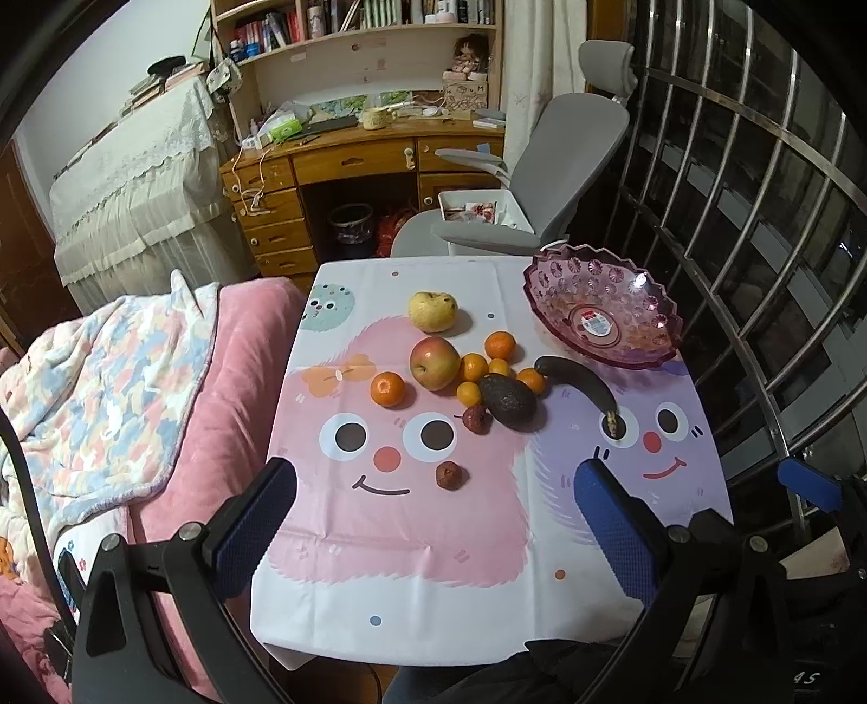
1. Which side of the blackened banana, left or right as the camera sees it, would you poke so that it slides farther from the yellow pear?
left
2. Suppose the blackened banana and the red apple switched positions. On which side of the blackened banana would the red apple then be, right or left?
right
